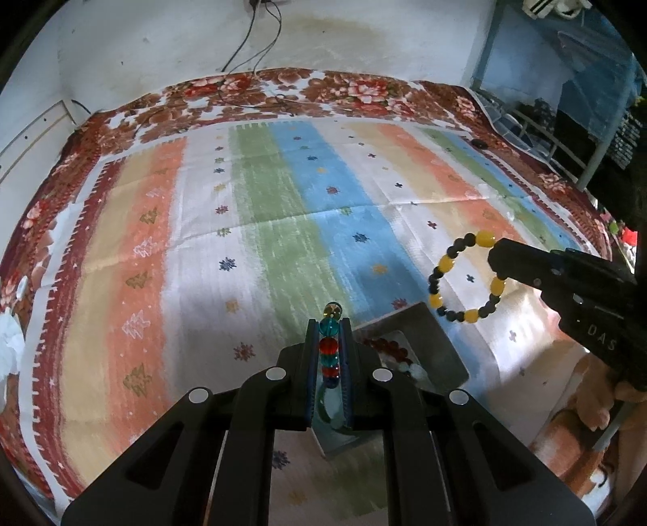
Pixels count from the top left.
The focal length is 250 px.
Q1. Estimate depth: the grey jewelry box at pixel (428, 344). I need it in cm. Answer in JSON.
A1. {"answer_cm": 23}

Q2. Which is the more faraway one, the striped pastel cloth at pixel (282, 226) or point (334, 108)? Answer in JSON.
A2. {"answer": "point (334, 108)"}

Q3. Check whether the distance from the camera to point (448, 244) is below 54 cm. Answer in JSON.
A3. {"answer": true}

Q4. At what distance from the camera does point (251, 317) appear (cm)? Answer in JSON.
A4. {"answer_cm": 27}

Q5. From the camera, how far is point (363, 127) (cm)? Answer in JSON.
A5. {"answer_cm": 66}

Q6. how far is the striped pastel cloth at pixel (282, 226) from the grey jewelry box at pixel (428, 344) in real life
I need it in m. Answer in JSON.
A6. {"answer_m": 0.26}

